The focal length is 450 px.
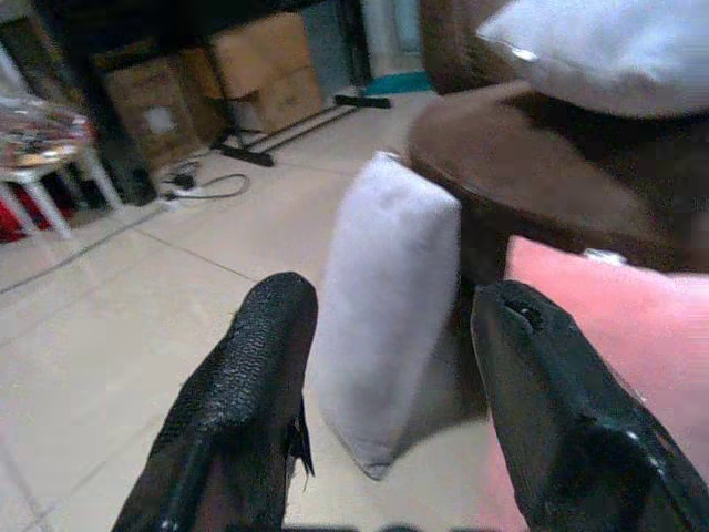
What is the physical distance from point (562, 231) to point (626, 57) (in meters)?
0.172

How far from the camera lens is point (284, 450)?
0.074 m

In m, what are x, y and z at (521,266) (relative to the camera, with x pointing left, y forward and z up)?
(-0.168, 0.473, -0.001)

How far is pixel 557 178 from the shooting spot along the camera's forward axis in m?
0.461

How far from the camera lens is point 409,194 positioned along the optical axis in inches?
20.75

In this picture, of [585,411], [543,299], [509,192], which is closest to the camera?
[585,411]

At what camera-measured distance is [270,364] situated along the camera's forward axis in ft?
0.221

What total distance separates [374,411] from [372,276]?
199 millimetres

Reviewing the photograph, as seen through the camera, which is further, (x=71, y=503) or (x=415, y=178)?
(x=71, y=503)

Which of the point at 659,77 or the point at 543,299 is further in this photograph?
the point at 659,77

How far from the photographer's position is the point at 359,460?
66.4 centimetres

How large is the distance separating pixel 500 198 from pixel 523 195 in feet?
0.095

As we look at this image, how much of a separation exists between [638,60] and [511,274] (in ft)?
0.741

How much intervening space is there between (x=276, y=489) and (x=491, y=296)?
52mm

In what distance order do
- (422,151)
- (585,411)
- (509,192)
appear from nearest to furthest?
1. (585,411)
2. (509,192)
3. (422,151)

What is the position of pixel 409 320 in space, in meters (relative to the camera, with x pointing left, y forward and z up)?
(-0.061, 0.560, -0.069)

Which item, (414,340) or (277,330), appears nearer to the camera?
(277,330)

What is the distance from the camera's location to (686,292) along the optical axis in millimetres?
364

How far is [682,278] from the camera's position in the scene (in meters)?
0.379

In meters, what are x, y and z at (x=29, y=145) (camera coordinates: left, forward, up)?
(1.019, 1.381, 0.368)

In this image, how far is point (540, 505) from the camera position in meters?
0.070

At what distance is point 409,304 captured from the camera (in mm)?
547

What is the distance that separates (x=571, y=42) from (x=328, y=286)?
0.417m
